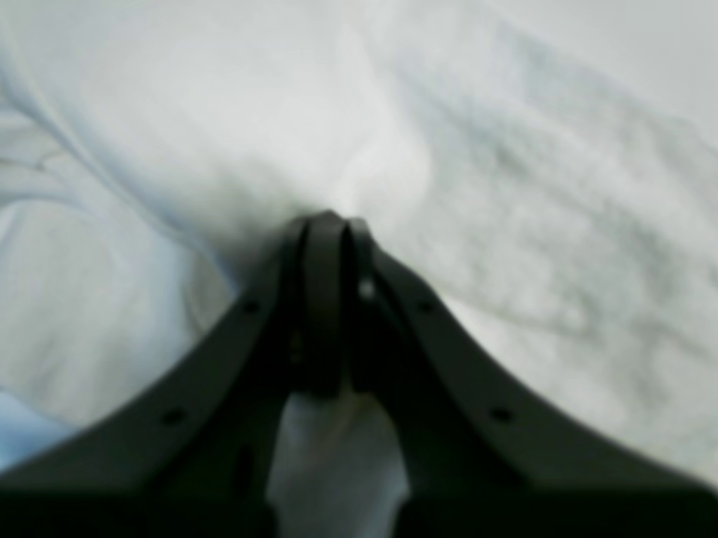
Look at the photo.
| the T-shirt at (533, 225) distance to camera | 125mm |
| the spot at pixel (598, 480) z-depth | 51mm |
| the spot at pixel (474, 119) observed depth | 119mm |
